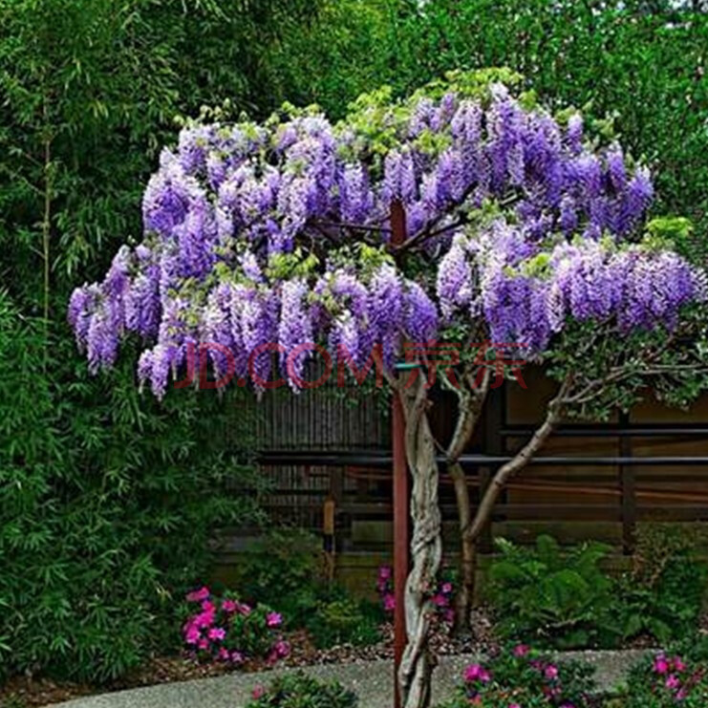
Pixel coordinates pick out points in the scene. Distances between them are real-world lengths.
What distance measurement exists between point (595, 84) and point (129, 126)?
2257mm

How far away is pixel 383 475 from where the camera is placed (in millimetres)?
8143

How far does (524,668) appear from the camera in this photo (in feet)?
15.2

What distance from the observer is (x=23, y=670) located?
18.3 ft

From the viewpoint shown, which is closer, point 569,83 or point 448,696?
point 448,696

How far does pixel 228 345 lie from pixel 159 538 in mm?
2176

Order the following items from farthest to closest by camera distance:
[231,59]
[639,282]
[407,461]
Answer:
[231,59], [407,461], [639,282]

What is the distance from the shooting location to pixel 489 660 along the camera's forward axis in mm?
4852

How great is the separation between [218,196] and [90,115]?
125 centimetres

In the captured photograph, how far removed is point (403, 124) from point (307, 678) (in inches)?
77.1

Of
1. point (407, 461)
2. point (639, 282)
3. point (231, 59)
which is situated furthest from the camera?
point (231, 59)

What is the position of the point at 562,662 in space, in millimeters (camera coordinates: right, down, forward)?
(766, 1136, 4766)

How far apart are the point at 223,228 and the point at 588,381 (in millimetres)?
2333

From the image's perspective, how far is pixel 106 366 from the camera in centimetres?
494

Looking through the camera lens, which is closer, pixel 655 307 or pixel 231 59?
pixel 655 307

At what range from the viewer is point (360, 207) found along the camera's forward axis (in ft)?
14.7

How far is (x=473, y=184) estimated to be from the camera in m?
4.41

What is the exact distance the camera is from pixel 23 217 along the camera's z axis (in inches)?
227

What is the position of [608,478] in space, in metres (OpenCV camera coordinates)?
(1.66, 0.81, 8.48)

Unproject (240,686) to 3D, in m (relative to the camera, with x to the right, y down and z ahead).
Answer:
(-0.47, 1.38, 5.37)

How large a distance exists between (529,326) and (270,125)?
136 centimetres

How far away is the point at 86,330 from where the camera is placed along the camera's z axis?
4819mm

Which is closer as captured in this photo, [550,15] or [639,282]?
[639,282]
